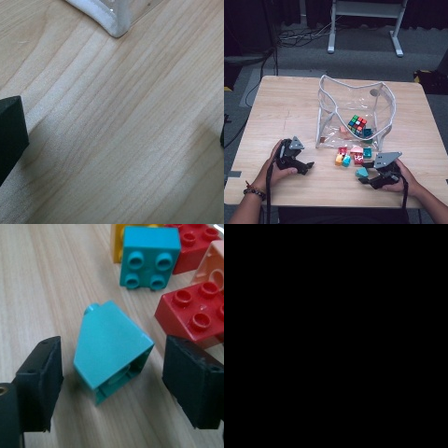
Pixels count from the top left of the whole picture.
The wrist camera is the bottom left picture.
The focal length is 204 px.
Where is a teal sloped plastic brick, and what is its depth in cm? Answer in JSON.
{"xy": [111, 348], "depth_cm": 8.1}
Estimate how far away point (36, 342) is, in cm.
11.8
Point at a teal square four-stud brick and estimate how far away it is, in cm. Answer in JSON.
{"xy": [148, 256], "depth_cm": 11.5}
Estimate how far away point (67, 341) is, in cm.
11.9
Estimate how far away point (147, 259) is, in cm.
11.7
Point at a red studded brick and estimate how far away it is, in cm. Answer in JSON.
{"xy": [199, 320], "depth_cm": 10.2}
